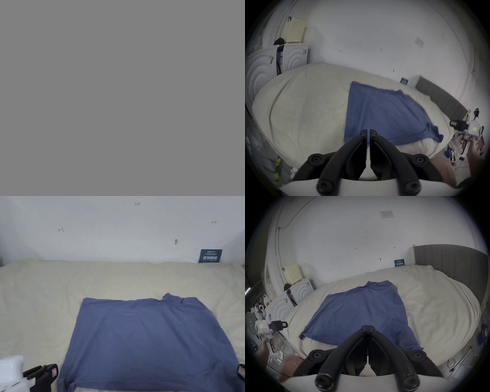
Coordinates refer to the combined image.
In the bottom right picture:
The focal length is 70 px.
Is pixel (332,316) further away from the camera than pixel (397,330)?
Answer:
Yes
Let me know the depth of pixel (329,257). Give it in cm.
Answer:
114.5 centimetres or so.
depth of pixel (321,288) relative to pixel (353,329), how much more
Give it in cm.
Answer:
It's 87.4 centimetres farther away.
Pixel (355,247) is how far from the camera, in cm?
Answer:
The camera is 104.1 centimetres from pixel (355,247).
Report the depth value at pixel (353,304). Give it in cm.
Answer:
I'd estimate 45.5 centimetres.
Now find how far pixel (355,247) is from pixel (332,316). Give it in cm.
Answer:
My estimate is 110.8 centimetres.
how far away is pixel (353,304) from pixel (353,329)
Give it in cm.
Answer:
18.5 centimetres
